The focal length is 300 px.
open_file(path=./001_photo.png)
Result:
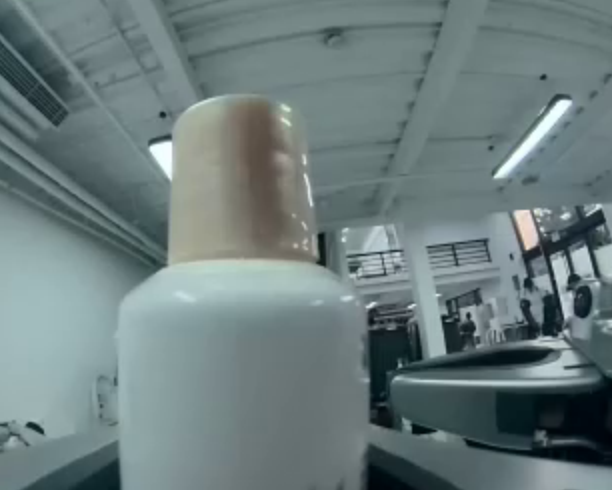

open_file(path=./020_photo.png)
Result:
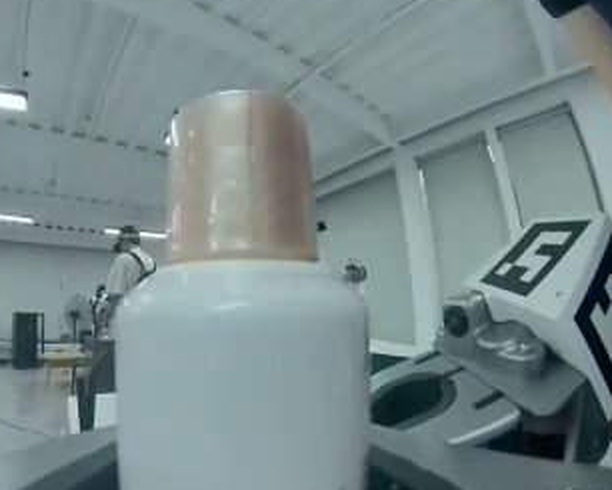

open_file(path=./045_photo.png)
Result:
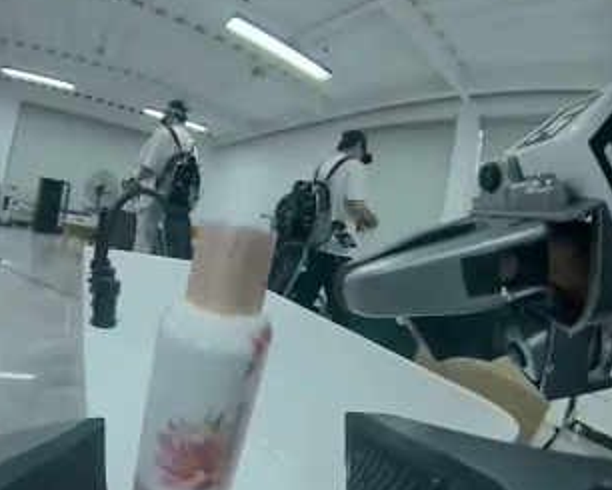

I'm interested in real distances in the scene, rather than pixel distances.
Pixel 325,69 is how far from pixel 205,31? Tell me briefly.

Roughly 1.47 m.

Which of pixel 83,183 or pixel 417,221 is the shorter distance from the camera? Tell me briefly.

Pixel 417,221, it seems.

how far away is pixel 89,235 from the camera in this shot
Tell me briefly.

Depth: 3.41 m.

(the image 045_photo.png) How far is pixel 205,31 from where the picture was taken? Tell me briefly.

Maybe 3.04 m.

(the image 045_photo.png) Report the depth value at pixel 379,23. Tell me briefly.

Maybe 2.66 m.

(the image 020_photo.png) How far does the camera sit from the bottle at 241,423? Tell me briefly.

Estimated at 0.04 m.

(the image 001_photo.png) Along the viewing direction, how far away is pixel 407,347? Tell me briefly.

3.90 m or so.

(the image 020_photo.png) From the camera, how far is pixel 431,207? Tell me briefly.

Approximately 3.62 m.

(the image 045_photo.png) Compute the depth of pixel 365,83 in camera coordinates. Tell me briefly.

3.83 m from the camera.

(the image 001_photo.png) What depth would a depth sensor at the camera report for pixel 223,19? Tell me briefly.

Roughly 1.54 m.

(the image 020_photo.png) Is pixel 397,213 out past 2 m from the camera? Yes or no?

yes

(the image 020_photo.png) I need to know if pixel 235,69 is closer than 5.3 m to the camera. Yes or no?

yes

